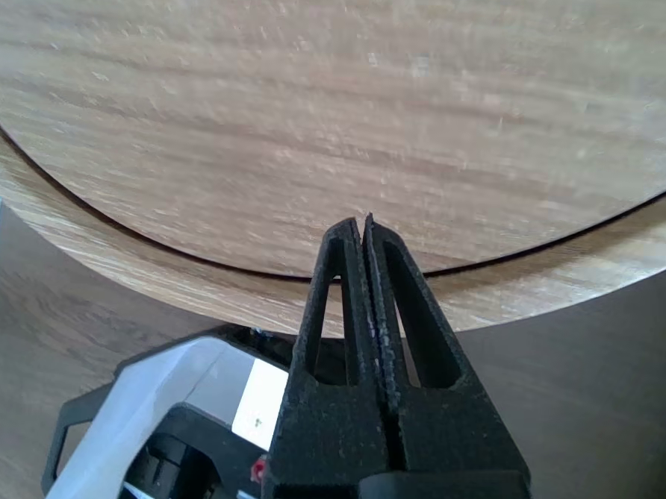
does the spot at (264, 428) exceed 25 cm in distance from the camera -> Yes.
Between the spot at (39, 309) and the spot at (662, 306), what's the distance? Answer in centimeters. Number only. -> 106.3
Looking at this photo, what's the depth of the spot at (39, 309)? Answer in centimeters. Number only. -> 91.3
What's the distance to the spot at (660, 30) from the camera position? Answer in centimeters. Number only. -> 12.4
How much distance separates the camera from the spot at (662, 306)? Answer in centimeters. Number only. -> 69.2
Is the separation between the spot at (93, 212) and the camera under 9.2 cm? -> No.
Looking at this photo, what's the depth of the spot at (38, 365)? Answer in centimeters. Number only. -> 92.8
